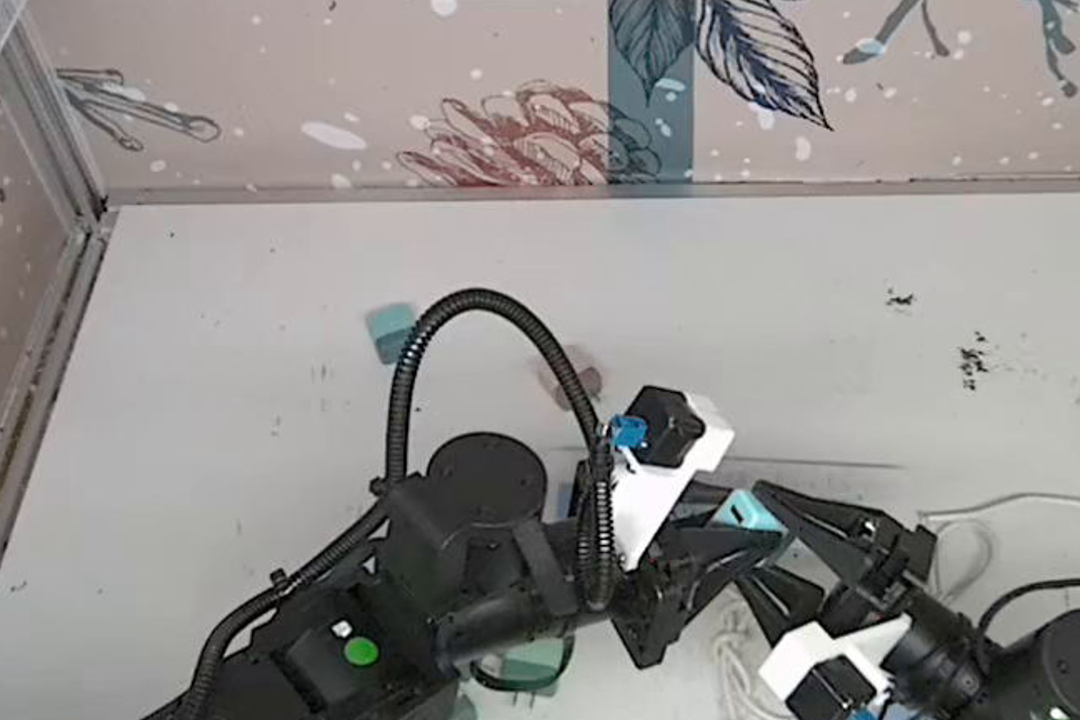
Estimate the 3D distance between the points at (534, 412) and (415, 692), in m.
0.521
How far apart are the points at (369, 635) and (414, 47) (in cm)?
70.8
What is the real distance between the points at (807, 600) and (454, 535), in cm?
27.5
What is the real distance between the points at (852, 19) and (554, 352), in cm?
67.7
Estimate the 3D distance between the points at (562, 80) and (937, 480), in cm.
52.0
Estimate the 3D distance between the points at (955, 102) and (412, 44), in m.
0.538
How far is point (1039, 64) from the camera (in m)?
1.173
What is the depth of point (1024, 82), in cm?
119.2
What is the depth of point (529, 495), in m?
0.559
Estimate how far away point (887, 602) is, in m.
0.648
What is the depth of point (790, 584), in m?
0.716
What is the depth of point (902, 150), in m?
1.249
